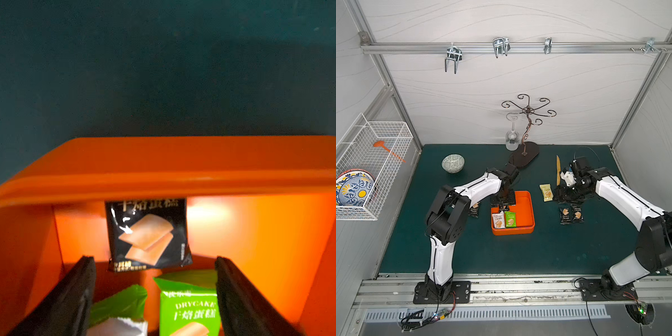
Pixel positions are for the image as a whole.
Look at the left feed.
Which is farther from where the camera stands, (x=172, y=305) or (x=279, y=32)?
(x=172, y=305)

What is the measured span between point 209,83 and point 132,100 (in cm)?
4.0

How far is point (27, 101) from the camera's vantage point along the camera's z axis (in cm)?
8.9

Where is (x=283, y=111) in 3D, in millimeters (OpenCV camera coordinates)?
(63, -29, 107)

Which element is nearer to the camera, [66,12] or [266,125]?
[66,12]

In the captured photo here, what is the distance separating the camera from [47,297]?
0.061 meters

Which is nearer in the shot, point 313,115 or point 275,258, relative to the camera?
point 313,115

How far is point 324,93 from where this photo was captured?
107 millimetres

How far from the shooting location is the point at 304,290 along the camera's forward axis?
0.501 ft

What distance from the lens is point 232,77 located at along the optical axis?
0.098 meters

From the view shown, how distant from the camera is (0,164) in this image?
98 millimetres

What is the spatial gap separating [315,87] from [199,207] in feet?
0.289

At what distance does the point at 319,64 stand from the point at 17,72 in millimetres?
152

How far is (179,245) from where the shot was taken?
0.341 feet

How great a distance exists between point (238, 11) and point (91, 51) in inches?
2.84

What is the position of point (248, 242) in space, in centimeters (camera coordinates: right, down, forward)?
(5.4, 4.7, 13.2)

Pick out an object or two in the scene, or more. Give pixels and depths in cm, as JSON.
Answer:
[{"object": "black cookie packet", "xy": [148, 235], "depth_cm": 10.0}]

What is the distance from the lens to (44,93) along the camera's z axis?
0.089m
